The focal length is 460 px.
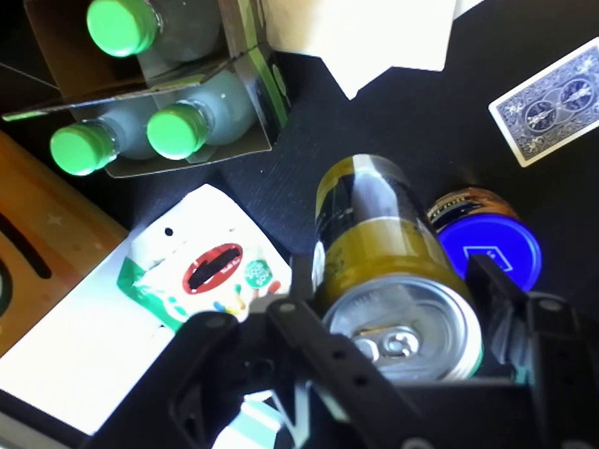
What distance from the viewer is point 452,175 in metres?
0.386

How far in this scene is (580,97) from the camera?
34.6 cm

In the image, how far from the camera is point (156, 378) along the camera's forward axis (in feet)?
0.314

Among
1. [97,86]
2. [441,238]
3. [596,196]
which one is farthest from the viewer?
[596,196]

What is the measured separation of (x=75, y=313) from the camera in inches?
19.81

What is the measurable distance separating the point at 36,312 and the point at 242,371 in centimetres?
26.8

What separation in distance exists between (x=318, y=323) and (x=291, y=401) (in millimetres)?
20

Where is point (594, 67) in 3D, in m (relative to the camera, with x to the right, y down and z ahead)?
(0.219, -0.117, 0.336)

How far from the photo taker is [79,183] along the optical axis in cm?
43.3

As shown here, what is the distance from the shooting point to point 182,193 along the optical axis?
426mm

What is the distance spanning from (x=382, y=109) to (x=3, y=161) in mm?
317

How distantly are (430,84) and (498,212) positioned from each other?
0.112m

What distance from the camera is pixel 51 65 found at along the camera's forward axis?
27.5 cm

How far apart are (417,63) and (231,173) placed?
0.182 meters

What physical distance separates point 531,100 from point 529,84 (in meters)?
0.012

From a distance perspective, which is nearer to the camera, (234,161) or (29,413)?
(234,161)

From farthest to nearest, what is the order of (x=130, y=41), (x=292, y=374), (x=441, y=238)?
1. (x=441, y=238)
2. (x=130, y=41)
3. (x=292, y=374)

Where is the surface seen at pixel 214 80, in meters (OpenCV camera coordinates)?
(-0.047, -0.079, 0.253)

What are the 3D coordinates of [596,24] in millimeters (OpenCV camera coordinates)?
(212, -144, 324)

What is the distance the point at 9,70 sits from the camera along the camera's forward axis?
0.398 m

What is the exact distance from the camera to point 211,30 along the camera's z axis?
262mm

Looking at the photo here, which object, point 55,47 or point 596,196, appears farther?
point 596,196

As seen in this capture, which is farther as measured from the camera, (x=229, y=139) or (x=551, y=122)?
(x=551, y=122)
